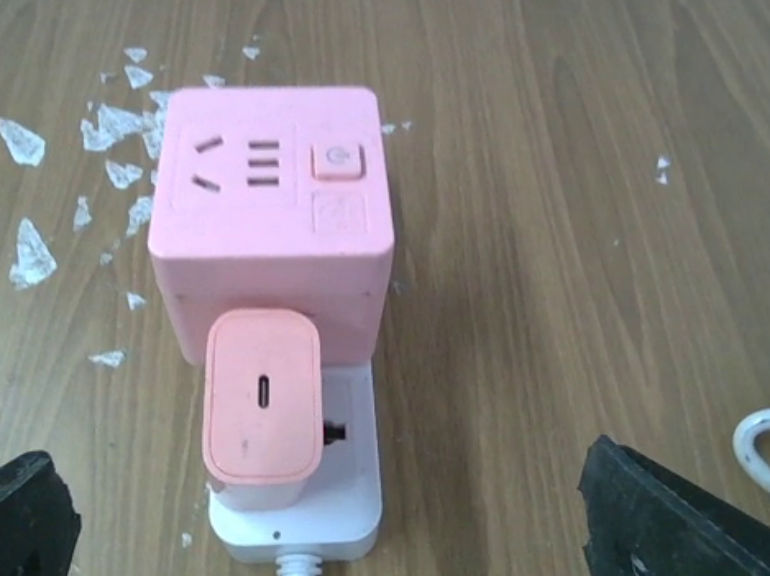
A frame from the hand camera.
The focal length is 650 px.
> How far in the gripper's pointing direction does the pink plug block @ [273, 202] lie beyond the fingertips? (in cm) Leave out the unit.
7.8
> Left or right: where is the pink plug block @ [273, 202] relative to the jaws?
left
